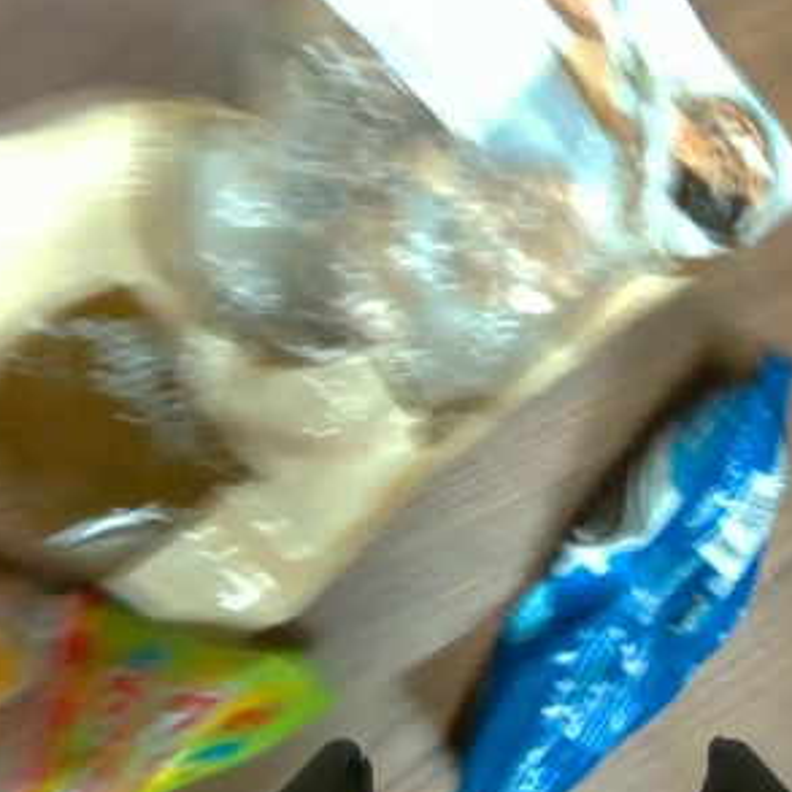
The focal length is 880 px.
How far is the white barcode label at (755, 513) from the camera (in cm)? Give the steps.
True size ≈ 3.4 cm
Opposite edges: (714, 569), (782, 478)
Size in pixels = sqrt((782 - 714)^2 + (569 - 478)^2) = 114 px
Distance = focal length * true size / size in pixels = 880 * 3.4 / 114 = 26.2 cm
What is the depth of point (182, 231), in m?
0.210
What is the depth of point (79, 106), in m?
0.225
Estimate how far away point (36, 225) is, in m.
0.204
